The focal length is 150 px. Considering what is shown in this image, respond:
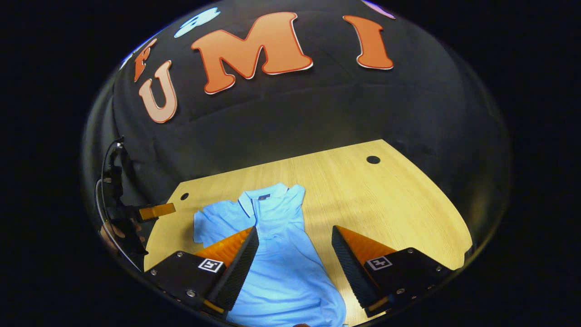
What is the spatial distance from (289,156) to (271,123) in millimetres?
176

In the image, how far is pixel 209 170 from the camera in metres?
0.599

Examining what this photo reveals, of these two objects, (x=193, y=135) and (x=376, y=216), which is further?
(x=193, y=135)

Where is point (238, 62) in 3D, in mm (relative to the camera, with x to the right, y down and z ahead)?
(-153, -346, 298)

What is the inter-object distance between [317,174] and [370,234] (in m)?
0.270

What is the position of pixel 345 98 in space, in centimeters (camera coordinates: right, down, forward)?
(17.5, -25.4, 40.3)

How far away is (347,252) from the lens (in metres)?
0.088

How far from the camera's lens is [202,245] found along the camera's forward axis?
282 millimetres

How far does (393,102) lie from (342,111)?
0.730ft

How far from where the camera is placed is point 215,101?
384 millimetres

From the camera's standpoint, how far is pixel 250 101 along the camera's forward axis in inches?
15.70

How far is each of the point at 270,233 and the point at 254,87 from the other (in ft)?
1.467

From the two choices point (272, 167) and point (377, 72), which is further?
point (272, 167)

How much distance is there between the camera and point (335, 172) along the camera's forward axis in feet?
1.487

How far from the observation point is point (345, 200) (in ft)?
1.128

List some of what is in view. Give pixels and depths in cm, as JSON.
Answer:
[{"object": "shirt", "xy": [277, 254], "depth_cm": 24.5}]

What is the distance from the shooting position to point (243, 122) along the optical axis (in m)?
0.453
